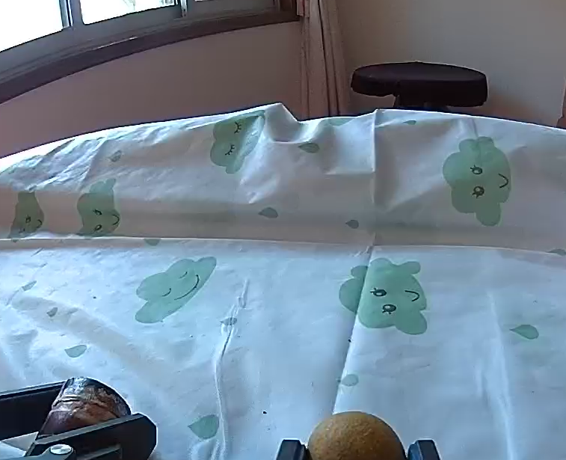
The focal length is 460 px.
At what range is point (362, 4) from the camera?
2.248m

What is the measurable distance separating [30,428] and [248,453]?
9.4 cm

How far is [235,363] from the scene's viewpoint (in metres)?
0.200

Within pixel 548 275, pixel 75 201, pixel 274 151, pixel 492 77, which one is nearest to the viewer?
pixel 548 275

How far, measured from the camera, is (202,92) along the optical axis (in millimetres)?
1788

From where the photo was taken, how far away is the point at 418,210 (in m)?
0.278

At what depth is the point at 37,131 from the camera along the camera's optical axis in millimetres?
1243

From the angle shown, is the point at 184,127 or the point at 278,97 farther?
the point at 278,97

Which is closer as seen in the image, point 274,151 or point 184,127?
point 274,151

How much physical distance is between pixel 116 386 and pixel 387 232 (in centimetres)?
18.2

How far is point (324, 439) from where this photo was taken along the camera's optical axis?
4.23 inches

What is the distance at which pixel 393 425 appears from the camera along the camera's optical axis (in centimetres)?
15.6

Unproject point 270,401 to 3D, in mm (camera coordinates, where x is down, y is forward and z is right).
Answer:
(69, 177, -6)

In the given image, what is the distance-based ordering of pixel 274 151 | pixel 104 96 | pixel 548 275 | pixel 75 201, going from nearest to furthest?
pixel 548 275, pixel 274 151, pixel 75 201, pixel 104 96

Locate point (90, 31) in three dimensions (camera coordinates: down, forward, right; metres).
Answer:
(-0.708, 1.378, -0.666)

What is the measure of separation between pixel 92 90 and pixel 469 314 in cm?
146.6

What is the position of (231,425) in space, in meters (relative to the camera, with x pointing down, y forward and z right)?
(0.076, 0.169, -0.022)

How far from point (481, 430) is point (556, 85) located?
228.0 cm

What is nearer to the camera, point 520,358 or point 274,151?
point 520,358

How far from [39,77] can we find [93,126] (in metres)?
0.267

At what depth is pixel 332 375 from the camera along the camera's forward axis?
7.28 inches

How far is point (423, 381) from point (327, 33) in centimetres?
226.0

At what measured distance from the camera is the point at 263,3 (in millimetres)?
2069
